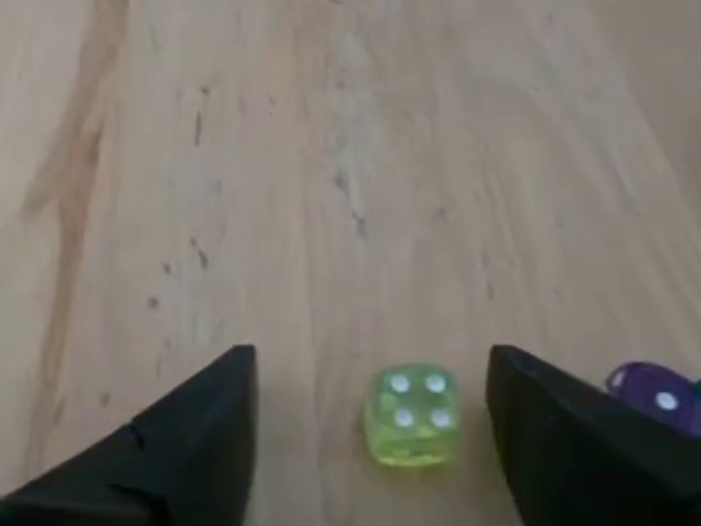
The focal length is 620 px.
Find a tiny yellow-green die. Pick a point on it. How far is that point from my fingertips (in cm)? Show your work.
Where the fingertips would meet: pixel (370, 372), depth: about 10.9 cm
Tiny yellow-green die: pixel (412, 418), depth: about 10.2 cm
Forward = object depth - fingertip depth = 10.2 - 10.9 = -0.7 cm
Right of the fingertips: about 0.6 cm
Down from the fingertips: about 0.7 cm
Straight-line distance = sqrt(forward^2 + right^2 + down^2) = sqrt((-0.7)^2 + 0.6^2 + 0.7^2) = 1.2 cm
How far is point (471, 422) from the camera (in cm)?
11.0
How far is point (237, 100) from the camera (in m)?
0.152
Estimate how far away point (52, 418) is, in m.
0.104
